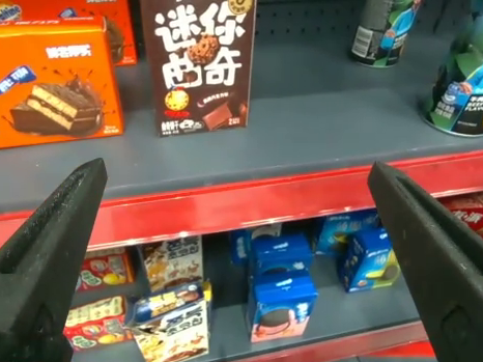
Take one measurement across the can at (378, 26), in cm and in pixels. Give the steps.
Real size ≈ 6.0 cm
Edge pixels: (361, 20), (406, 37)
Size in pixels = √((406 - 361)² + (37 - 20)²) = 48 px
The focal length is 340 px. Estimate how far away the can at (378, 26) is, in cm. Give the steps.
Distance = focal length · real size / size in pixels = 340 · 6.0 / 48 = 42.5 cm
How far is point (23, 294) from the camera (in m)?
0.073
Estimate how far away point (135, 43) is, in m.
0.449
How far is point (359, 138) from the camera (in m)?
0.339
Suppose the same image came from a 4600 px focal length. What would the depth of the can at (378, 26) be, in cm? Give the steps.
Distance = focal length · real size / size in pixels = 4600 · 6.0 / 48 = 575.0 cm
